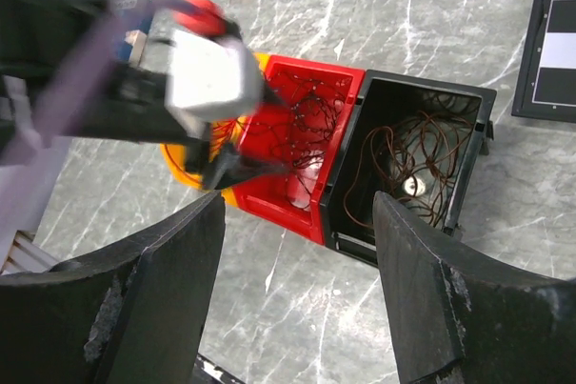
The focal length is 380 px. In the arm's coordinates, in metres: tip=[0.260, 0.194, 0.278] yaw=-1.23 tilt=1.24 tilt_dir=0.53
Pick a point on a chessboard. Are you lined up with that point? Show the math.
Chessboard: at (564, 78)
Spot straight below the gripper: (433, 245)
Gap right in the picture ≈ 0.134 m
Gap up in the picture ≈ 0.142 m
Picture right, in the arm's axes = (cos(yaw), sin(yaw)) = (cos(-1.23), sin(-1.23)) = (0.334, -0.942)
Picture up, in the arm's axes = (-sin(yaw), cos(yaw)) = (0.942, 0.334)
Move = gap right × picture right + gap up × picture up = 0.134 × (0.334, -0.942) + 0.142 × (0.942, 0.334) = (0.179, -0.079) m
Target = tip + move = (0.260, 0.194) + (0.179, -0.079) = (0.439, 0.115) m
Distance to move = √(0.179² + (-0.079)²) = 0.196 m
Lined up (within 0.02 m)? 0.196 ≥ 0.02, so no
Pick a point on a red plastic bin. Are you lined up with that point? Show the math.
Red plastic bin: at (301, 135)
Spot straight below the gripper: (433, 245)
Gap right in the picture ≈ -0.145 m
Gap up in the picture ≈ 0.138 m
Picture right, in the arm's axes = (cos(yaw), sin(yaw)) = (cos(-1.23), sin(-1.23)) = (0.334, -0.942)
Picture up, in the arm's axes = (-sin(yaw), cos(yaw)) = (0.942, 0.334)
Move = gap right × picture right + gap up × picture up = -0.145 × (0.334, -0.942) + 0.138 × (0.942, 0.334) = (0.082, 0.183) m
Target = tip + move = (0.260, 0.194) + (0.082, 0.183) = (0.342, 0.377) m
Distance to move = √(0.082² + 0.183²) = 0.201 m
Lined up (within 0.02 m)? 0.201 ≥ 0.02, so no
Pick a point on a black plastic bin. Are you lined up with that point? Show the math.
Black plastic bin: at (390, 97)
Spot straight below the gripper: (433, 245)
Gap right in the picture ≈ -0.020 m
Gap up in the picture ≈ 0.145 m
Picture right, in the arm's axes = (cos(yaw), sin(yaw)) = (cos(-1.23), sin(-1.23)) = (0.334, -0.942)
Picture up, in the arm's axes = (-sin(yaw), cos(yaw)) = (0.942, 0.334)
Move = gap right × picture right + gap up × picture up = -0.020 × (0.334, -0.942) + 0.145 × (0.942, 0.334) = (0.130, 0.067) m
Target = tip + move = (0.260, 0.194) + (0.130, 0.067) = (0.390, 0.261) m
Distance to move = √(0.130² + 0.067²) = 0.146 m
Lined up (within 0.02 m)? 0.146 ≥ 0.02, so no
